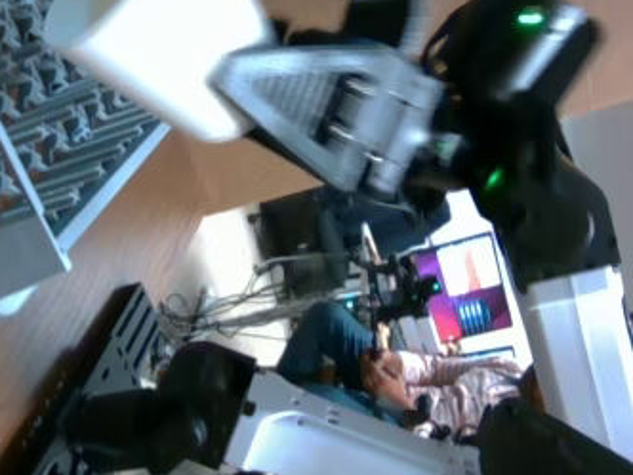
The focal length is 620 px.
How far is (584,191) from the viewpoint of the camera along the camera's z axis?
1.207ft

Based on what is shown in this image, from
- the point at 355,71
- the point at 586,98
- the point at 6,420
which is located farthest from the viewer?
the point at 586,98

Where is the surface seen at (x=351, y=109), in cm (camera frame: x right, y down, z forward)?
(1.4, -5.6, 27.6)

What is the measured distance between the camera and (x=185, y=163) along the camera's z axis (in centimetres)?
92.8

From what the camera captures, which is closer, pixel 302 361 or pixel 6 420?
pixel 6 420

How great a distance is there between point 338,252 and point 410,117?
115.07 inches

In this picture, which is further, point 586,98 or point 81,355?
point 586,98

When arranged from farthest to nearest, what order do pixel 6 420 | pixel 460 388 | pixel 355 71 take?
pixel 460 388, pixel 6 420, pixel 355 71

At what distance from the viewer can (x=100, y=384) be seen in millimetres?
538

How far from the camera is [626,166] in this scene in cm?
376.6

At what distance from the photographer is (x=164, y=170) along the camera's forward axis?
845 mm

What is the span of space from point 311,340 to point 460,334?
1239mm

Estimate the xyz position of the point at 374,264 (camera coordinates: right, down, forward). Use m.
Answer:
(0.254, 0.121, 2.943)

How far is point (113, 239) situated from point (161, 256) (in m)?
0.114

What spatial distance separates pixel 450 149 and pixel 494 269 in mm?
2874

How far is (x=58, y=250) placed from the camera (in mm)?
396

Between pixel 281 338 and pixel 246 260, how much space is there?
513 millimetres

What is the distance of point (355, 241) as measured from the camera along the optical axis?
10.560 ft

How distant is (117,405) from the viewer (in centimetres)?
47.9

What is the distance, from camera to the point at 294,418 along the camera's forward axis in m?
0.464

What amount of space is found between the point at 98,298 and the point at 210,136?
0.392 m

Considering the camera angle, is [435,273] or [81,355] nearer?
[81,355]

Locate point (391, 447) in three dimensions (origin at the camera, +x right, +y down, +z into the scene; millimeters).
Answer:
(53, 153, 473)
